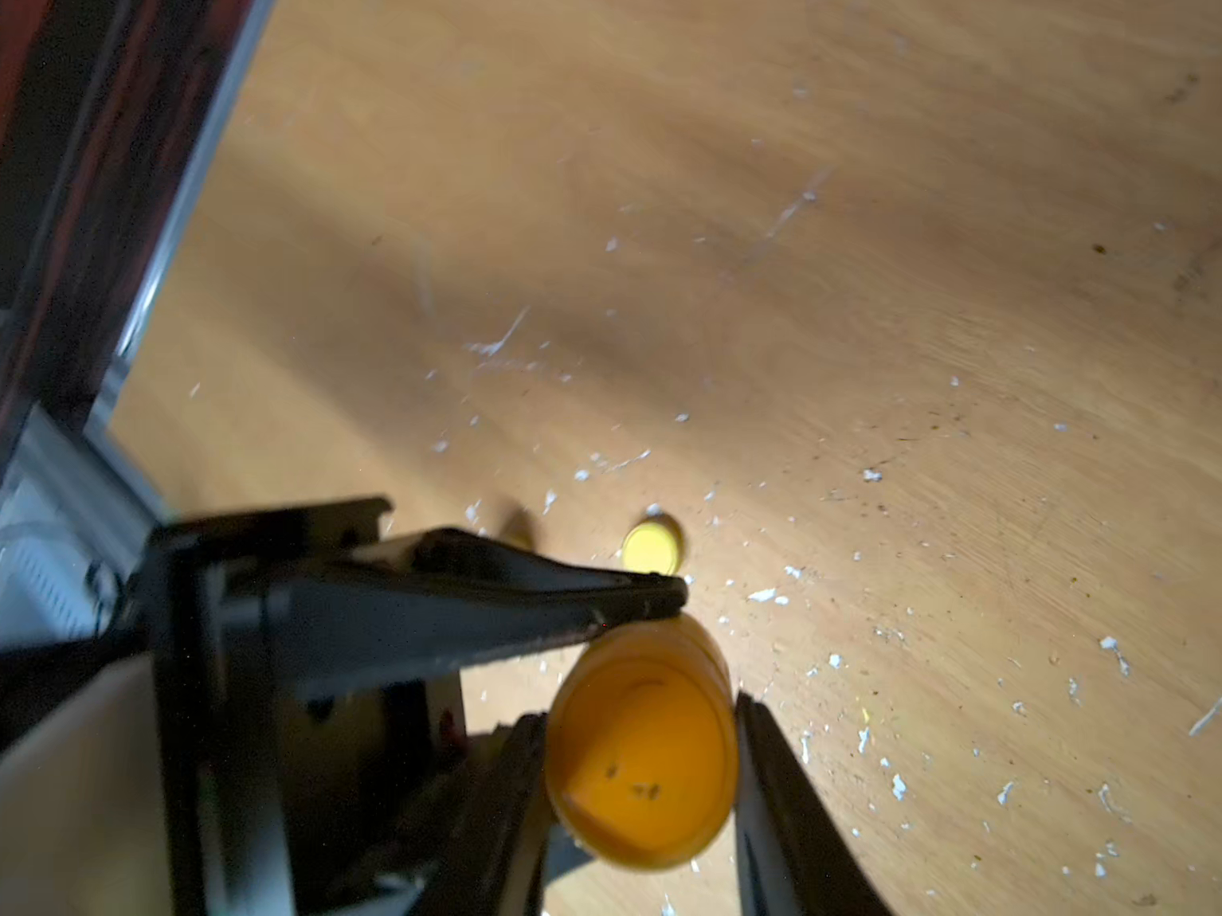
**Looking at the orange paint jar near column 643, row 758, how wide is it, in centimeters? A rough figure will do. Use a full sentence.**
The orange paint jar near column 643, row 758 is approximately 3 cm in width.

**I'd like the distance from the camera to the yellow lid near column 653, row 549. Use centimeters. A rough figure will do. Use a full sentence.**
The yellow lid near column 653, row 549 lies at roughly 30 cm from the camera.

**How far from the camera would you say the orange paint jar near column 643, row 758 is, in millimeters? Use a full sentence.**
The distance from the camera to the orange paint jar near column 643, row 758 is 84 mm.

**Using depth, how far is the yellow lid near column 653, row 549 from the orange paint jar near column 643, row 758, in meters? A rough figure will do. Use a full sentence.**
Measured point to point, the yellow lid near column 653, row 549 and the orange paint jar near column 643, row 758 are 0.22 m apart.

